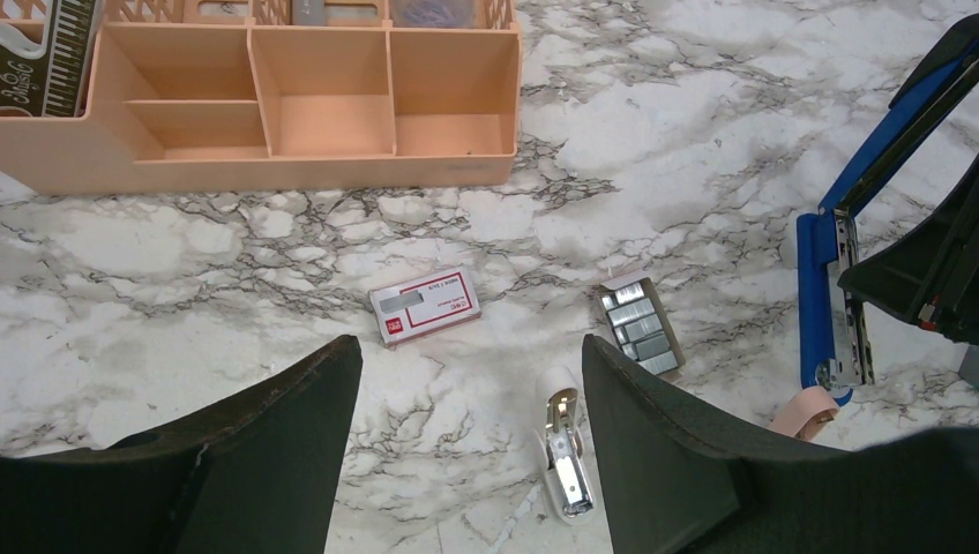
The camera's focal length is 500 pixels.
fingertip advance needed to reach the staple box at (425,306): 12.1cm
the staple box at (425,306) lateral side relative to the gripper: Left
